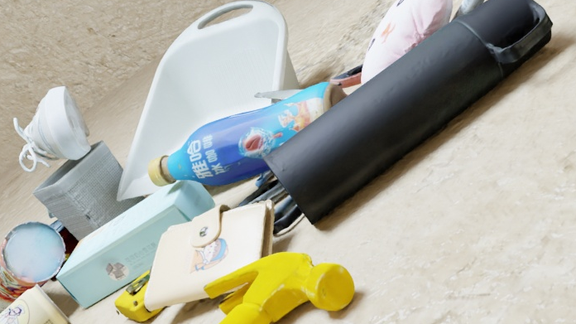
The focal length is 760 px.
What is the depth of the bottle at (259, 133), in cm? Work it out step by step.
Edges: (148, 169), (345, 97)
Physical size ≈ 20.3 cm
Size in pixels = √((345 − 148)² + (169 − 97)²) = 210 px
Distance from the camera = focal length × physical size / size in pixels = 760 × 20.3 / 210 = 73.5 cm
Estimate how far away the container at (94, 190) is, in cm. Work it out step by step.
Edges: (49, 216), (122, 168)
Physical size ≈ 11.1 cm
Size in pixels = √((122 − 49)² + (216 − 168)²) = 87 px
Distance from the camera = focal length × physical size / size in pixels = 760 × 11.1 / 87 = 97.0 cm
